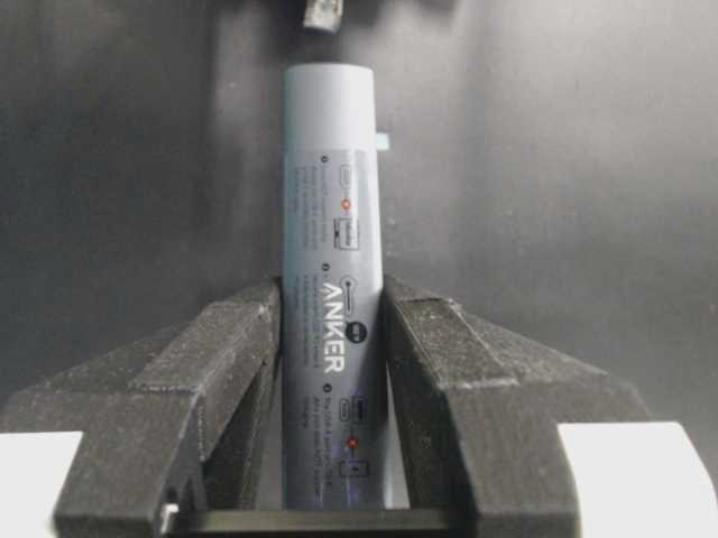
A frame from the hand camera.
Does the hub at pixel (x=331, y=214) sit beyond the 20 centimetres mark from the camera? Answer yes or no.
No.

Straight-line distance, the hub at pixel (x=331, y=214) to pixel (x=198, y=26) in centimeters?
About 9.7 centimetres.

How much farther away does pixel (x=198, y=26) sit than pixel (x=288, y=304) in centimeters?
I'd say 6.4 centimetres.

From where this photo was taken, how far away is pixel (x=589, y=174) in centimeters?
It's roughly 22.7 centimetres from the lens.

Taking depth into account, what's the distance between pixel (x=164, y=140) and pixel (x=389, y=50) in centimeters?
Somewhere around 7.4 centimetres.

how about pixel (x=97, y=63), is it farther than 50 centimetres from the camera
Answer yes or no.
No.

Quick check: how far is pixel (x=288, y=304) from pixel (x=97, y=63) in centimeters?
About 10.8 centimetres, straight-line.

